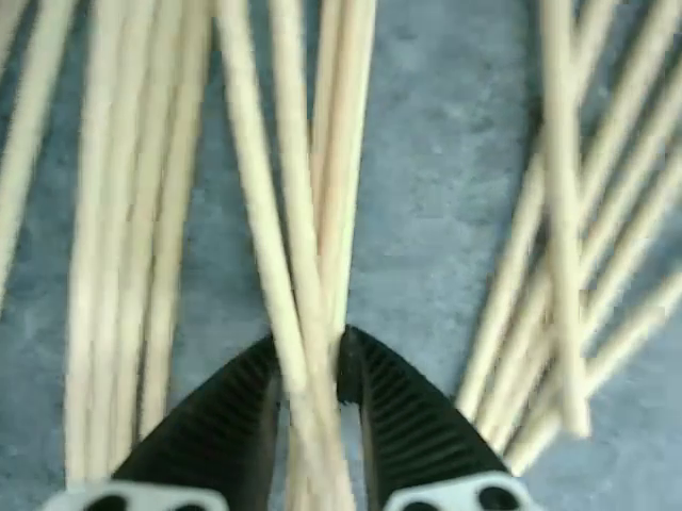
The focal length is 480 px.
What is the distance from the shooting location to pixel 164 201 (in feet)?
0.397

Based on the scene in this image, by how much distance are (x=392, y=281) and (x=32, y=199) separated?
0.094 m

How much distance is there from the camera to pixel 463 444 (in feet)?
0.294

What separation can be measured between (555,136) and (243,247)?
0.276ft

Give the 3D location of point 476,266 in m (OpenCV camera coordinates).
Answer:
(0.035, 0.003, 0.133)

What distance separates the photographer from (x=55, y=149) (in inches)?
4.57

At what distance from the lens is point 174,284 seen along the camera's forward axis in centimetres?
12.8

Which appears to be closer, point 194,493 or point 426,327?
point 194,493

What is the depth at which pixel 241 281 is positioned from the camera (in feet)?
0.429

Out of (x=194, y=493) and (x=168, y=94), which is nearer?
(x=194, y=493)

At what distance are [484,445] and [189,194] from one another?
0.089 m

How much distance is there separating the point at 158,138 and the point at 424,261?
0.244ft

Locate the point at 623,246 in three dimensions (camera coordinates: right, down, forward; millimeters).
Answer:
(74, -3, 131)

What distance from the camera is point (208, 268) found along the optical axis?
129 millimetres

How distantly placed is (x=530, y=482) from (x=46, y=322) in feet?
0.493

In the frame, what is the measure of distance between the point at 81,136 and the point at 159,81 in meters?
0.024

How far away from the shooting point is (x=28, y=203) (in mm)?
119

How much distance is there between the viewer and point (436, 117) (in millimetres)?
121

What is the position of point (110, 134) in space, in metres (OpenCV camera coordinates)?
(-0.056, -0.028, 0.112)

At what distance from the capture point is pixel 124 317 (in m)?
0.126
